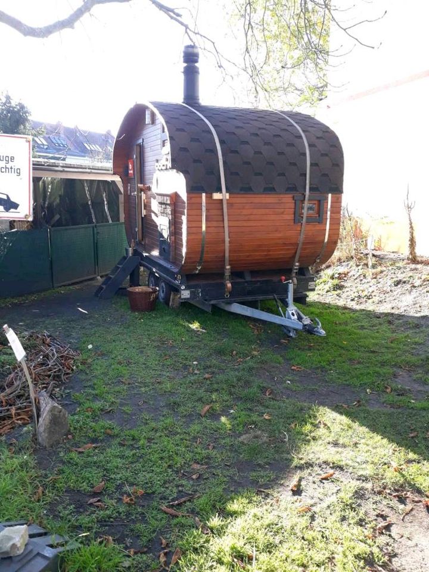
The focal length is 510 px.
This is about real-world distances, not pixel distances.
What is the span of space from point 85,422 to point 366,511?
2748 millimetres

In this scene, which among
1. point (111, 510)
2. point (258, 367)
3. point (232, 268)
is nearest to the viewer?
point (111, 510)

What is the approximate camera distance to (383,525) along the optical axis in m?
3.62

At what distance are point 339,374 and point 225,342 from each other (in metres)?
1.90

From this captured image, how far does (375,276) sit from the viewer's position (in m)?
11.2

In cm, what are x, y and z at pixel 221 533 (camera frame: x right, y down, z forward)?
(5, 170, 348)

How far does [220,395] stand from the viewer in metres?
5.86

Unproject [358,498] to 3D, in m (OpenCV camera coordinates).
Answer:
(1.12, 1.65, 3.93)

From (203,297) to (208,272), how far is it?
437 mm

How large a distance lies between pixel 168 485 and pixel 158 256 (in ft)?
21.0

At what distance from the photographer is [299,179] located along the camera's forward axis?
823 centimetres

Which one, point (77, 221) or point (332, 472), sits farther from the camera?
point (77, 221)

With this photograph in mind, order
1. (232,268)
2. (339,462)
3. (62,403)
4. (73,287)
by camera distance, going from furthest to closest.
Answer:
(73,287) → (232,268) → (62,403) → (339,462)

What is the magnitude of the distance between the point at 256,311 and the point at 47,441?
4.27 metres

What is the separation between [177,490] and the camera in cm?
400

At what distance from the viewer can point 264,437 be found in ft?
16.1

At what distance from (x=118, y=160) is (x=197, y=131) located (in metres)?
4.64

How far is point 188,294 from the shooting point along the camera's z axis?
27.1ft

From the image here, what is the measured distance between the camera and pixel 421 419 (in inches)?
206

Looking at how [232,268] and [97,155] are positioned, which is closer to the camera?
[232,268]

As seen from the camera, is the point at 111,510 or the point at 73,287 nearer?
the point at 111,510

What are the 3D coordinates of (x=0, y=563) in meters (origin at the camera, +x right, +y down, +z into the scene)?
(-1.17, 1.52, 2.77)

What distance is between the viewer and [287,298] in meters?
8.66
